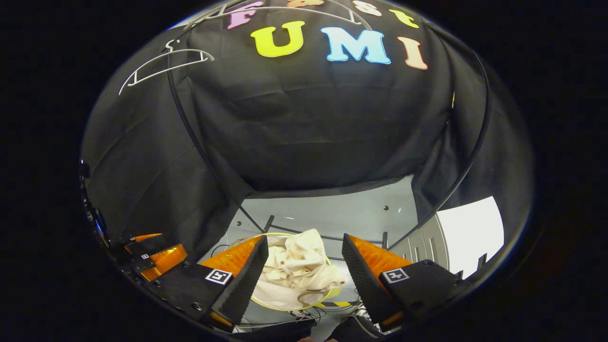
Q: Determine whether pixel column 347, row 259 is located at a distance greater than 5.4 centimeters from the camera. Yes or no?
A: yes
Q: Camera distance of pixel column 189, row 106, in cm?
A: 66.3
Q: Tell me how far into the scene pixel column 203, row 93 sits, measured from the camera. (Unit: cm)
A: 64.5
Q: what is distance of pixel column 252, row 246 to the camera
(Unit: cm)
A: 11.7
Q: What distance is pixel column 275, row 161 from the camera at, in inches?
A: 42.3
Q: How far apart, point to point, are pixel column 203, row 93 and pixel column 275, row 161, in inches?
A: 29.5
